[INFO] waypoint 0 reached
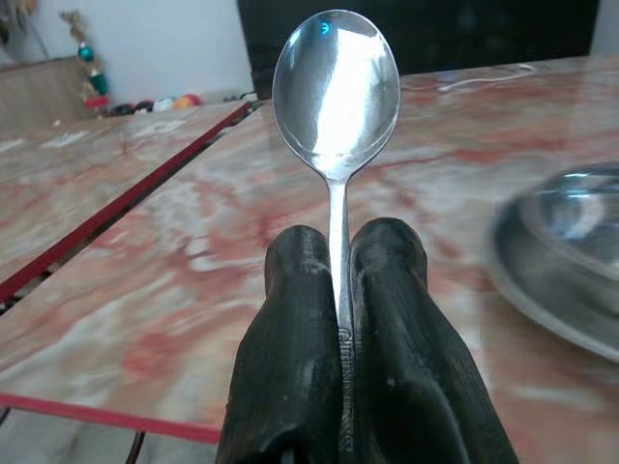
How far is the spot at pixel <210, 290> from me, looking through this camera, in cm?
28.3cm

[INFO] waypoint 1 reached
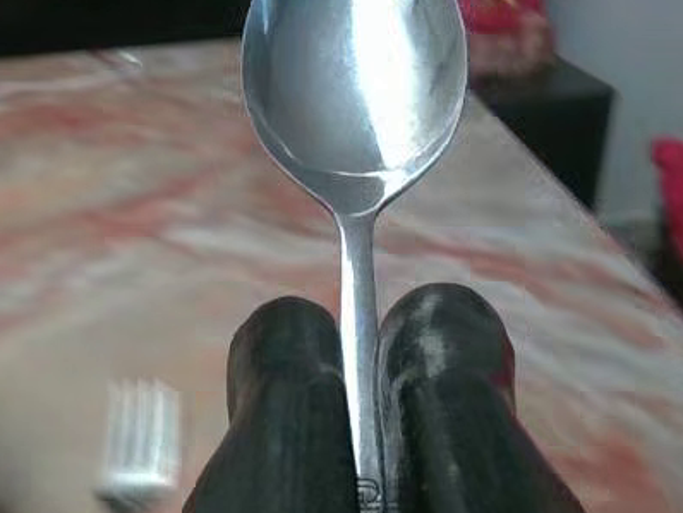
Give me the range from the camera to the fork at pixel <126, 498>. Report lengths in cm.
20.8cm

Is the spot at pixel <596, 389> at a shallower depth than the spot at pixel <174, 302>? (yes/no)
yes

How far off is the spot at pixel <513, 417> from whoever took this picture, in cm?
7.4cm

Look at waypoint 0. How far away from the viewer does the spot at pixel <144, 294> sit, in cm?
29.3cm

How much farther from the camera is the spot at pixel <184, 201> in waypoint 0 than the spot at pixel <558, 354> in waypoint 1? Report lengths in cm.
16.3cm

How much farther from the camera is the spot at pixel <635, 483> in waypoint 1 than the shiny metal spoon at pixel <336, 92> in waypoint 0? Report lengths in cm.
9.0cm

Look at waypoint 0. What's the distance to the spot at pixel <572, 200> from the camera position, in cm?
23.3cm

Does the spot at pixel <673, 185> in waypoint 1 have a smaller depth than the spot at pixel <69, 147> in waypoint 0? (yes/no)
yes

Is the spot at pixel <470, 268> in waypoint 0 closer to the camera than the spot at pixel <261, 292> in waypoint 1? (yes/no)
yes

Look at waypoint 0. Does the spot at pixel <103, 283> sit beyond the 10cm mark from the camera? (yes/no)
yes

